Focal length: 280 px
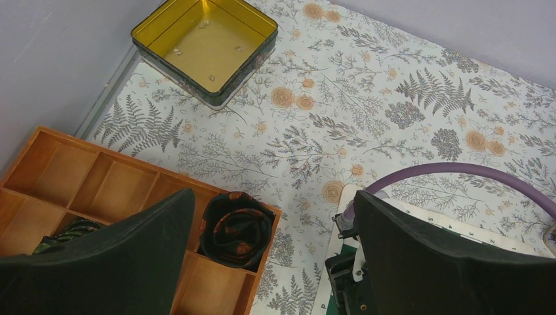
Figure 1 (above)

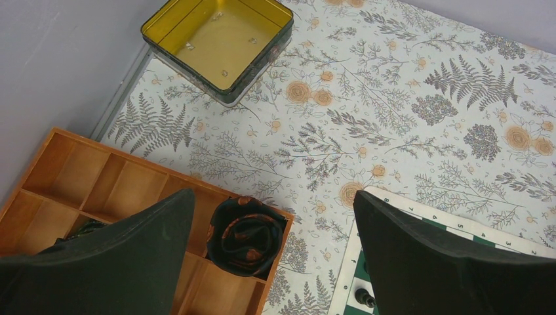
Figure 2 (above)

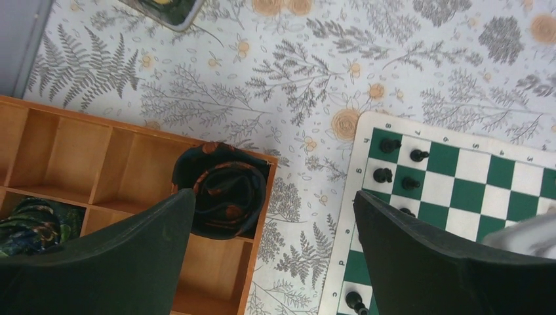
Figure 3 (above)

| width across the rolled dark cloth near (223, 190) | 9 centimeters |
